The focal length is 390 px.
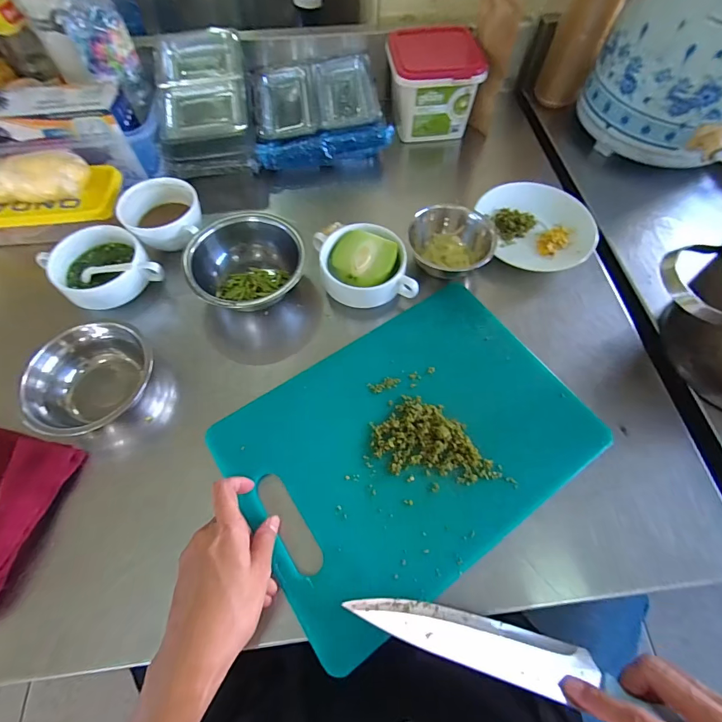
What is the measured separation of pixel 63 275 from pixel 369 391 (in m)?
0.395

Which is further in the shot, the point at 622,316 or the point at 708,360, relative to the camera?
the point at 622,316

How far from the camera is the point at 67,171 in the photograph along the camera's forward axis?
0.482 m

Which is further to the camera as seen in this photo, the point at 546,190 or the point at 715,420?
the point at 546,190

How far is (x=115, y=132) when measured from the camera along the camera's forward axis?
1.658 feet

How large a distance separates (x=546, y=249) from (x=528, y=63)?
405 mm

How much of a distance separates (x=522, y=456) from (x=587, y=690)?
17.9 centimetres

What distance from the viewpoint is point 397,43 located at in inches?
22.15

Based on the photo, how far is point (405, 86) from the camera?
0.556 m

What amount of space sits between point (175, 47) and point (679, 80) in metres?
0.685

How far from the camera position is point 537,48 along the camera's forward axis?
25.23 inches

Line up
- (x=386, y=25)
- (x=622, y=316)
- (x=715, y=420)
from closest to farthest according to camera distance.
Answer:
(x=715, y=420), (x=622, y=316), (x=386, y=25)

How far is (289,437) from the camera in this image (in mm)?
394

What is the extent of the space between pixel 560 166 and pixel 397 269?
0.359 meters

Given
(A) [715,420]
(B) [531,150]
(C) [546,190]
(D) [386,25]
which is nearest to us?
(A) [715,420]

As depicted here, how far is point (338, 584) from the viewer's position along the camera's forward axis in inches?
13.25

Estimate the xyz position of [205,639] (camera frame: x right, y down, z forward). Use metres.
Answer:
(-0.103, 0.185, 0.255)

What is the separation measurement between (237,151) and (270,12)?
1.046 metres

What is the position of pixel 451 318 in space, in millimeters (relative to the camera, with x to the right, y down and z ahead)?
(107, -50, 459)

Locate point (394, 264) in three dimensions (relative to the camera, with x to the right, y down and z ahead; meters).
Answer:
(0.039, -0.113, 0.450)

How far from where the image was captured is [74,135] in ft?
1.676

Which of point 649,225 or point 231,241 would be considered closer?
point 231,241

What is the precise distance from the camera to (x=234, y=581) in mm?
280
